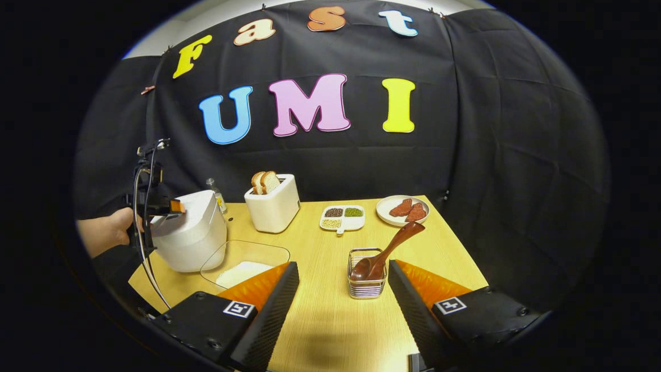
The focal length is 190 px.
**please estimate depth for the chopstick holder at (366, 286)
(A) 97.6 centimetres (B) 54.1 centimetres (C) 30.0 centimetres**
(C)

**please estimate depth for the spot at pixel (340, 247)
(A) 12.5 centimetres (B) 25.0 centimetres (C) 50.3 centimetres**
(C)

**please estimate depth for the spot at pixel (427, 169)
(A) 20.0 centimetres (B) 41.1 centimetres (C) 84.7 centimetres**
(C)

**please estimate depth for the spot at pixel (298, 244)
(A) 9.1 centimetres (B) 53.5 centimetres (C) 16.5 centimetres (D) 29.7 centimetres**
(B)

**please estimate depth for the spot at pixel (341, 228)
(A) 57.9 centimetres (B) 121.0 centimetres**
(A)

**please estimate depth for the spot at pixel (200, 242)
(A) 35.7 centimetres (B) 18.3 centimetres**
(A)

